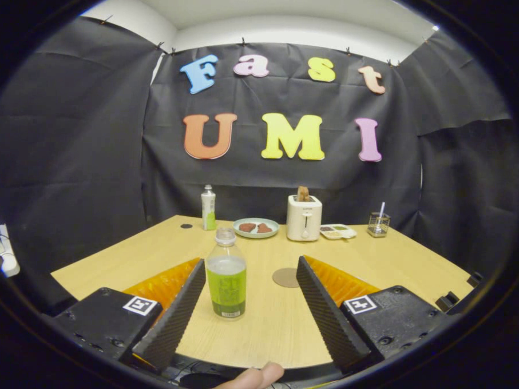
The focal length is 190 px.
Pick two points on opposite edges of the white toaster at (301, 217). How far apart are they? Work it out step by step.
Real size ≈ 12.8 cm
Edges: (286, 217), (320, 219)
Apparent size = √((320 − 286)² + (219 − 217)²) = 34 px
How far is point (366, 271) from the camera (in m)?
0.379
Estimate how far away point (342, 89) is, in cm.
91.1
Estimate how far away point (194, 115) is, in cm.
99.8
